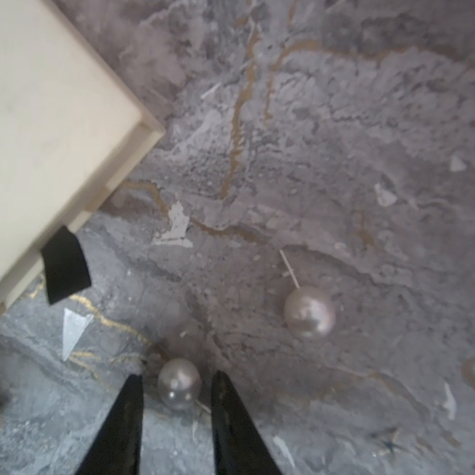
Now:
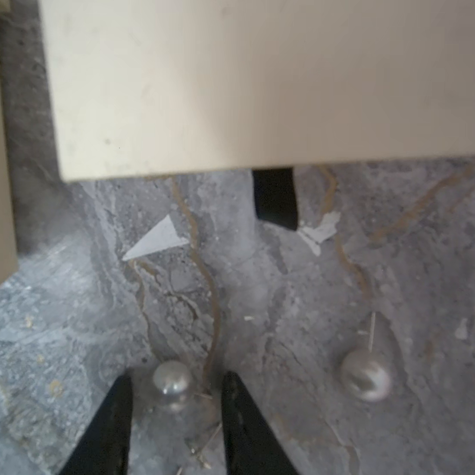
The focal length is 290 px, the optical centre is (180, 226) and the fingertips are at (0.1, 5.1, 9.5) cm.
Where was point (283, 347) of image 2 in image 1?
[231, 334]
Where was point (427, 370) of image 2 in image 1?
[385, 255]
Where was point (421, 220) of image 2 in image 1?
[249, 147]
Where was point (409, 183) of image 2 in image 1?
[211, 131]
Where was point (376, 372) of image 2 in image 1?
[310, 306]
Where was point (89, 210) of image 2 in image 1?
[17, 345]
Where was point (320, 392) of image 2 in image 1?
[298, 347]
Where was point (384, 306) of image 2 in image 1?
[286, 237]
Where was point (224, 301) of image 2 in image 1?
[154, 335]
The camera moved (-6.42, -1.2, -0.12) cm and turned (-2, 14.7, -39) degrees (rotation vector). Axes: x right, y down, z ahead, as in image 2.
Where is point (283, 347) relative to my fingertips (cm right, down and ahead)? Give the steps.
In image 1: (231, 334)
Lens distortion: small
Corrected for the turn = (231, 334) rotated by (2, -14.7, 39) degrees = (85, 309)
Parallax in x = 85 - 283 = -198 px
Pixels from centre = 85 - 180 = -95 px
Depth = (focal length × move right - pixels from centre × move ahead) / parallax = (290 × (-6.42) - (-95) × (-0.12)) / (-198) = (-1861.8 - 11.4) / (-198) = -1873.2 / (-198) = 9.5 cm
Right of the camera ≈ 3.4 cm
Down from the camera ≈ 3.7 cm
From the fingertips = (right, down, depth) - fingertips = (3.4, 3.7, 9.5) - (0.1, 5.1, 9.5) = (3.3, -1.4, 0.0) cm
Is that point where the fingertips would close? maybe
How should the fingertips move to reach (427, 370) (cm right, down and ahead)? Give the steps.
In image 1: (385, 255)
Lens distortion: small
Corrected for the turn = (385, 255) rotated by (2, -14.7, 39) degrees = (242, 328)
Parallax in x = 242 - 427 = -185 px
Pixels from centre = 242 - 180 = 62 px
Depth = (focal length × move right - pixels from centre × move ahead) / parallax = (290 × (-6.42) - 62 × (-0.12)) / (-185) = (-1861.8 - (-7.44)) / (-185) = -1854.36 / (-185) = 10.0 cm
Right of the camera ≈ 8.6 cm
Down from the camera ≈ 4.7 cm
From the fingertips = (right, down, depth) - fingertips = (8.6, 4.7, 10.0) - (0.1, 5.1, 9.5) = (8.5, -0.4, 0.5) cm
Is that point where the fingertips would close? no
